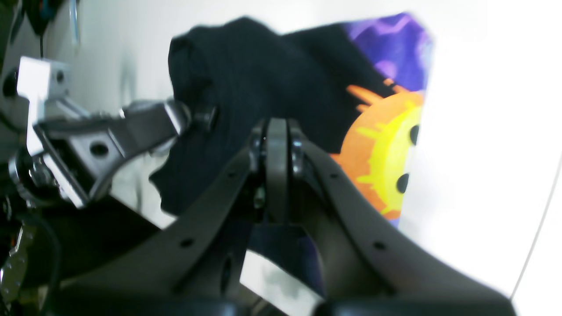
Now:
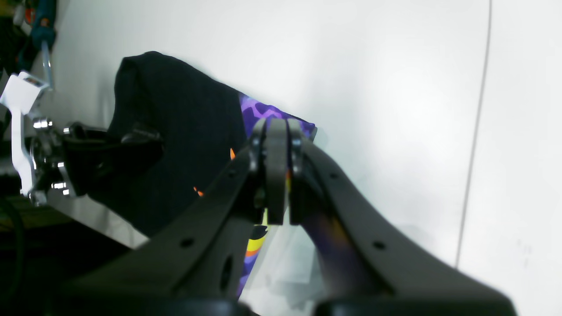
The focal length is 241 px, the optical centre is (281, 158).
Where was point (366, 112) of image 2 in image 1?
[432, 121]
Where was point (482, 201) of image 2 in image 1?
[550, 236]
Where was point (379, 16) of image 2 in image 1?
[464, 13]
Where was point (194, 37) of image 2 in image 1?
[238, 11]
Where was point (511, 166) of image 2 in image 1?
out of view
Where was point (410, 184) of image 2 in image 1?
[470, 206]
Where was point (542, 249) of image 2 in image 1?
out of view
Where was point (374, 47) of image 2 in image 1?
[453, 48]
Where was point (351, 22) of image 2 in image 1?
[428, 16]
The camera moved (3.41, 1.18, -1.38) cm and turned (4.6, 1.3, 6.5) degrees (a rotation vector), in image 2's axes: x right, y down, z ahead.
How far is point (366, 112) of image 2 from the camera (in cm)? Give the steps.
Match in image 1: (432, 121)
Lens distortion: small
Corrected for the turn = (432, 121) rotated by (-4.6, -1.3, -6.5) degrees = (419, 125)
Shift in x = 419 - 366 = 53 px
Pixels from centre = 419 - 281 = 138 px
Depth = (focal length * move right - pixels from centre * move ahead) / shift = (241 * 3.41 - 138 * (-1.38)) / 53 = (821.81 - (-190.44)) / 53 = 1012.25 / 53 = 19.1 cm
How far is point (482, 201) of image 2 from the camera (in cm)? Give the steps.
Match in image 1: (550, 236)
Lens distortion: too large to triangulate
Depth: about 15.9 cm
